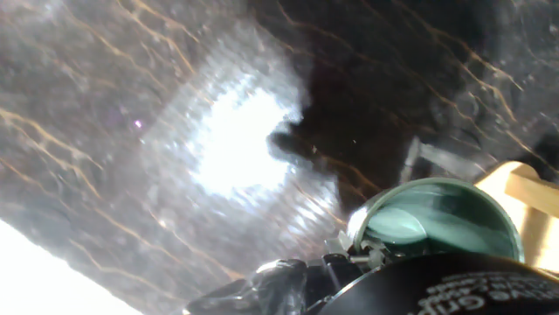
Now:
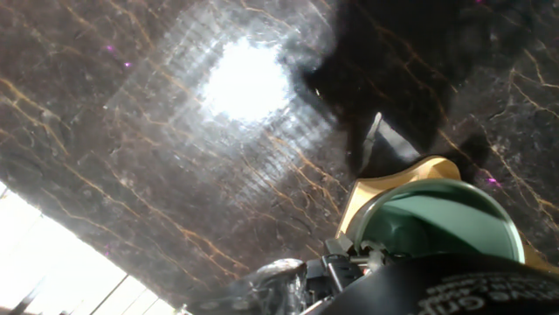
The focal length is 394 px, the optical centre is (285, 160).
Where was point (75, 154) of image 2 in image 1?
[108, 196]
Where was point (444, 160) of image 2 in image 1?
[521, 164]
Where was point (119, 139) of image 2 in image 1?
[157, 175]
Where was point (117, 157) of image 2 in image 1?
[156, 196]
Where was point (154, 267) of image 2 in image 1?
out of view
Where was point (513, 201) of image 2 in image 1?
out of view
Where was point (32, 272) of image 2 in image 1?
out of view
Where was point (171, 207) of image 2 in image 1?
[217, 248]
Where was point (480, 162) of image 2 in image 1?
[555, 163]
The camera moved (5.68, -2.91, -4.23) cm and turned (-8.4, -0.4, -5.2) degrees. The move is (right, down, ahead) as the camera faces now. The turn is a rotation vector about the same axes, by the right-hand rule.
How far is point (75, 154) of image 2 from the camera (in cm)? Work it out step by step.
Match in image 1: (108, 196)
Lens distortion: small
Without the rotation = (108, 196) rotated by (8.4, 0.4, 5.2) degrees = (111, 122)
Shift in x = 111 - 75 = 36 px
Pixels from centre = 111 - 285 = -174 px
Depth = (focal length * move right - pixels from centre * move ahead) / shift = (394 * 5.68 - (-174) * (-4.23)) / 36 = (2237.92 - 736.02) / 36 = 1501.9 / 36 = 41.7 cm
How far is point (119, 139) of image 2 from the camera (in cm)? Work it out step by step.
Match in image 1: (157, 175)
Lens distortion: small
Without the rotation = (157, 175) rotated by (8.4, 0.4, 5.2) degrees = (161, 106)
Shift in x = 161 - 119 = 42 px
Pixels from centre = 161 - 285 = -124 px
Depth = (focal length * move right - pixels from centre * move ahead) / shift = (394 * 5.68 - (-124) * (-4.23)) / 42 = (2237.92 - 524.52) / 42 = 1713.4 / 42 = 40.8 cm
